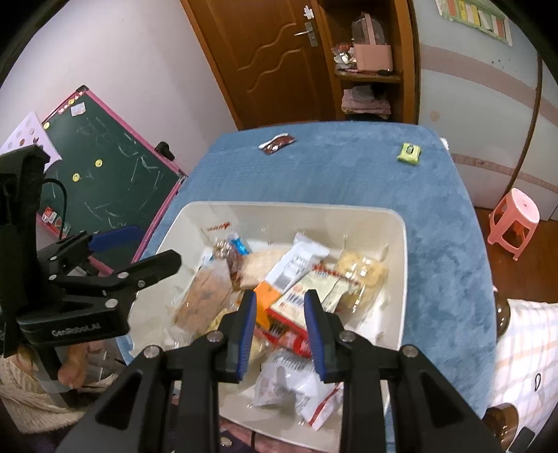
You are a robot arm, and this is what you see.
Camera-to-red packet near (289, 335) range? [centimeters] Measured from the camera, the red packet near (289, 335) is 19.3cm away.
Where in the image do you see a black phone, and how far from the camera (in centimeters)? I can't find the black phone in this picture.
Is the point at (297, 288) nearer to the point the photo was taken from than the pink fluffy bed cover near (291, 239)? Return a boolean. I don't see the pink fluffy bed cover anywhere in the frame.
